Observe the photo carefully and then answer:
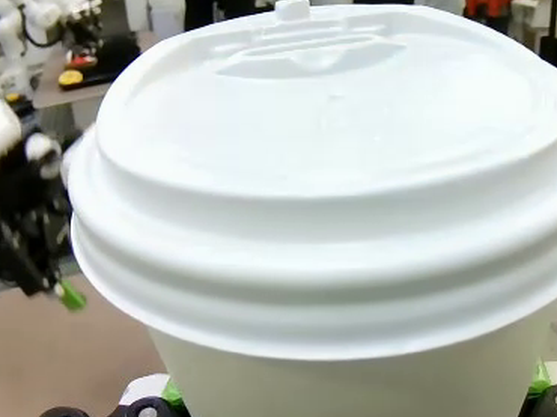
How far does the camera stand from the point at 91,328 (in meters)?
0.83

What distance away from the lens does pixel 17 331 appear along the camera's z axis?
32.34 inches

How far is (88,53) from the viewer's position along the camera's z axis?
2.31 m

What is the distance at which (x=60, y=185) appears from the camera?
1.608 feet

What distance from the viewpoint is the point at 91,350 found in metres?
0.78

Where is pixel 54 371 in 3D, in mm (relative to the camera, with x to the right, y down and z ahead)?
(-334, 240, 745)

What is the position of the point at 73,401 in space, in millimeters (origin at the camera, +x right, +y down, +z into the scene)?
(-287, 265, 692)

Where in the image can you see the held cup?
(343, 262)

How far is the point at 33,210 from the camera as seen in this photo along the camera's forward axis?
490 millimetres

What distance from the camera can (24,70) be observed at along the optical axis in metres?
2.69

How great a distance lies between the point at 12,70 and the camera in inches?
104.51
